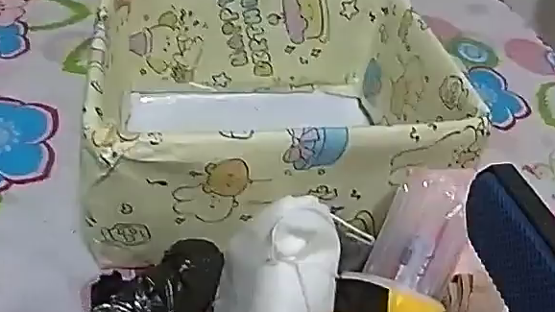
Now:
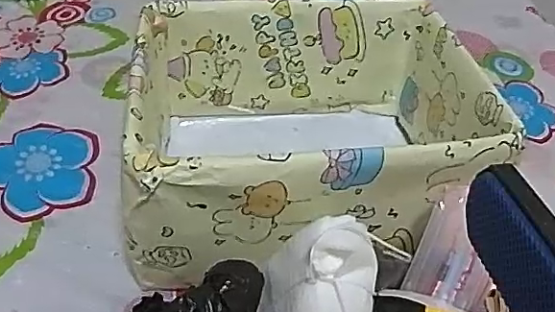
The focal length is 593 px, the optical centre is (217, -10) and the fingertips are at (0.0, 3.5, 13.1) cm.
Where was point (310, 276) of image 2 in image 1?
[272, 257]
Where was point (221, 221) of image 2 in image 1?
[181, 199]
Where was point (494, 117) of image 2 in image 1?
[460, 102]
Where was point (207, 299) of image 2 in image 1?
[167, 278]
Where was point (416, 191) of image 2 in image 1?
[379, 173]
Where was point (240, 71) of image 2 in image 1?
[203, 48]
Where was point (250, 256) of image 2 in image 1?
[210, 236]
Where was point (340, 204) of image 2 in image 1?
[302, 185]
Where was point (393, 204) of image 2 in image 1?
[356, 186]
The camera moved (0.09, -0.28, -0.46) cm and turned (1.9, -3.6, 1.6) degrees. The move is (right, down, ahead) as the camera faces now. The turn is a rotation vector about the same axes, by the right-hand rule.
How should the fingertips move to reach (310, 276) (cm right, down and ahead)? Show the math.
Match in image 1: (272, 257)
Lens distortion: too large to triangulate
Depth by eye ≈ 21.9 cm
Right of the camera ≈ 3.8 cm
Down from the camera ≈ 11.6 cm
From the fingertips = (right, down, depth) − fingertips = (3.8, 11.6, 21.9) − (0.0, 3.5, 13.1) = (3.8, 8.1, 8.8) cm
If I closed now, would that point be between the fingertips? no
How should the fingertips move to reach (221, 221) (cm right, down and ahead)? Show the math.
Match in image 1: (181, 199)
Lens distortion: too large to triangulate
Depth by eye ≈ 26.0 cm
Right of the camera ≈ 0.2 cm
Down from the camera ≈ 10.7 cm
From the fingertips = (right, down, depth) − fingertips = (0.2, 10.7, 26.0) − (0.0, 3.5, 13.1) = (0.2, 7.2, 12.9) cm
If I closed now, would that point be between the fingertips? no
